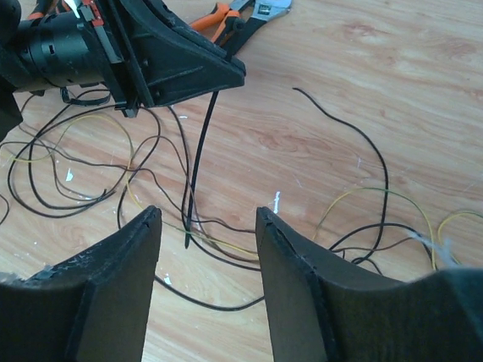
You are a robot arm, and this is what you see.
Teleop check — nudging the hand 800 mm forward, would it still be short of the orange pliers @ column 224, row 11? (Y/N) N
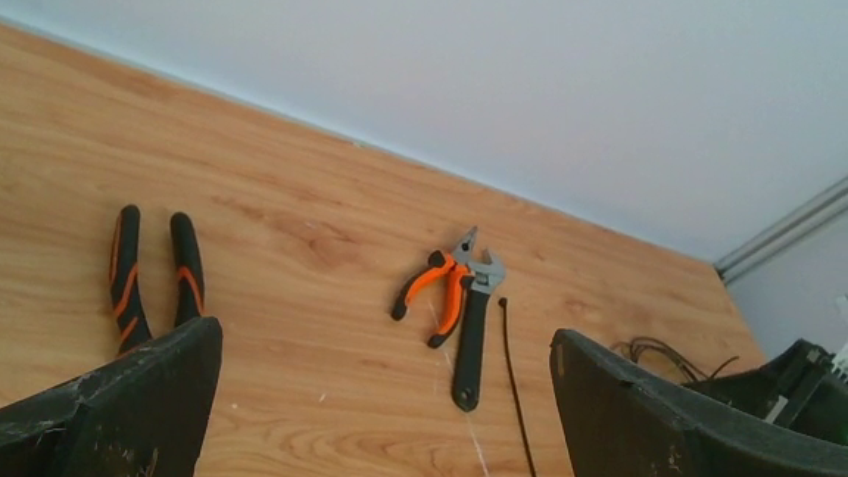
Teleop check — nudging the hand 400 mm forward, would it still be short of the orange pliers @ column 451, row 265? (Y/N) N
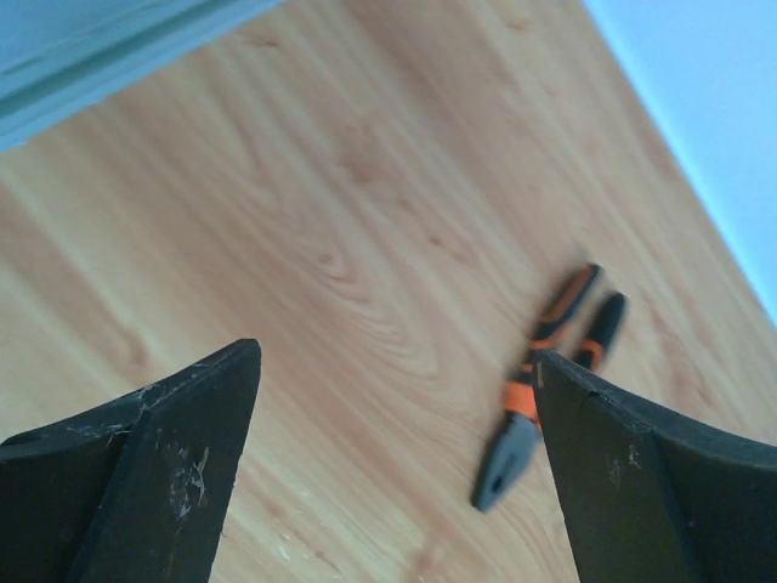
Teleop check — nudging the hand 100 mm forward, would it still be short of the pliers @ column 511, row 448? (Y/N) N
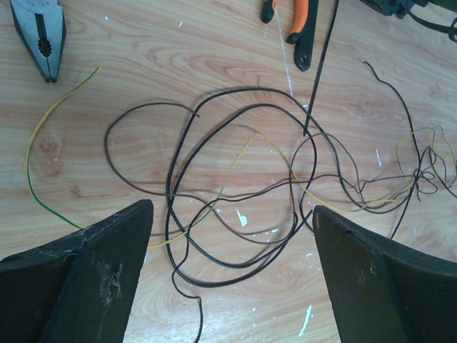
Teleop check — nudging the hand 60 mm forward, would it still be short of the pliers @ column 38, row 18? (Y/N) Y
